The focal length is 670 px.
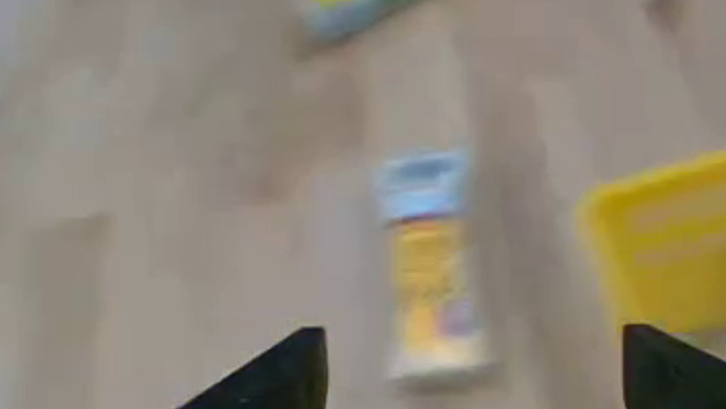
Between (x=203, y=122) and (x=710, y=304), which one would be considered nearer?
(x=710, y=304)

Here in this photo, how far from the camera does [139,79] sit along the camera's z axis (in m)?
0.37

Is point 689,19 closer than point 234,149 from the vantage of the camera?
Yes

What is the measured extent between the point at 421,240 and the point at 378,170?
0.181 ft

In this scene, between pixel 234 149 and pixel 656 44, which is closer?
pixel 656 44

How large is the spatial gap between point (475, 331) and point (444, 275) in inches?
0.91

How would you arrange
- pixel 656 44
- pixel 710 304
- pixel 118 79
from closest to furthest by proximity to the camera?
pixel 710 304
pixel 656 44
pixel 118 79

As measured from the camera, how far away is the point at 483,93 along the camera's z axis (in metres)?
0.30

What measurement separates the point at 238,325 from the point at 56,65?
209mm

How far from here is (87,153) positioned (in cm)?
35.2

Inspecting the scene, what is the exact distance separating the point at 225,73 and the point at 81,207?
0.10m

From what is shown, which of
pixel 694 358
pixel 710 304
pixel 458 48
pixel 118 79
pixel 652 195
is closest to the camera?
pixel 694 358

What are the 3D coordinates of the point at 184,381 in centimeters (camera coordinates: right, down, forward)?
(-7.3, 7.3, 27.7)

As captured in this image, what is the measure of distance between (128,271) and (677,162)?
24.2cm

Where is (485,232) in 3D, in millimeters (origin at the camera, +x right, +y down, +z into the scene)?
(50, 11, 268)

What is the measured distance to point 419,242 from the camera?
0.25 m

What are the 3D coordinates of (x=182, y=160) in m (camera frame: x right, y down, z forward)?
(-0.087, -0.021, 0.333)

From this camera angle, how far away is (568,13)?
1.011 feet

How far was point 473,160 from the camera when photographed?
28.6 cm

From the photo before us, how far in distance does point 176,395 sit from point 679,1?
0.28m

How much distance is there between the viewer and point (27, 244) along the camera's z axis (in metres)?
0.34

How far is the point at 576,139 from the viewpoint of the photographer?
27.6cm

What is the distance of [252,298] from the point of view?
28.5 cm
